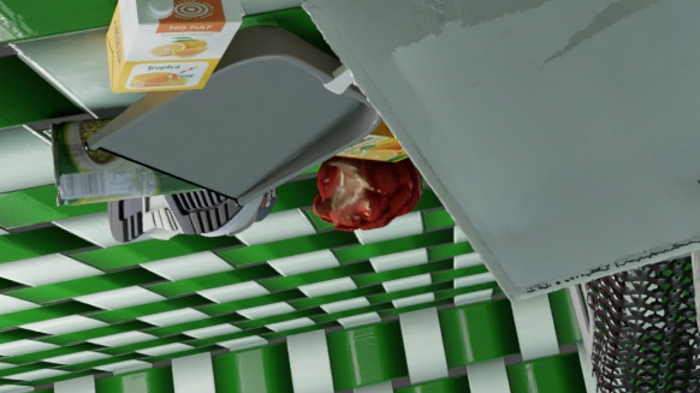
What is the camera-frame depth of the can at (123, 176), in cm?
88.0
